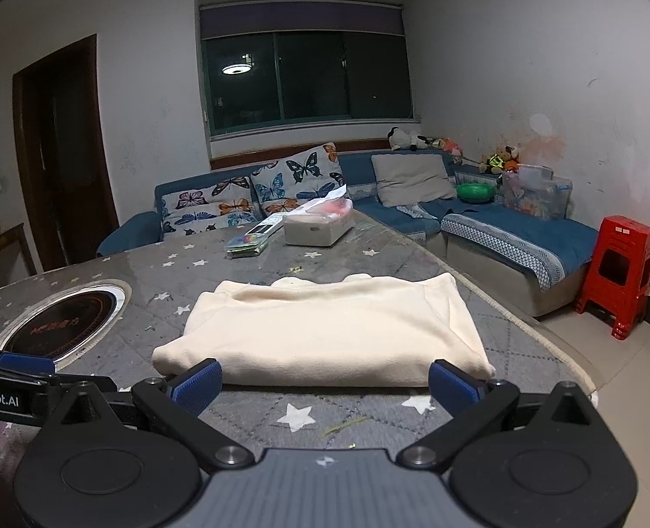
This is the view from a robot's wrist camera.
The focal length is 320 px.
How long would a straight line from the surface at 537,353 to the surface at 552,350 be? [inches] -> 0.7 in
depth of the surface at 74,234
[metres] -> 2.101 m
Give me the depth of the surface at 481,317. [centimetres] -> 29.5 cm
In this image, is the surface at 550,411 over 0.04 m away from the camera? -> yes
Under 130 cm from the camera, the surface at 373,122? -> no
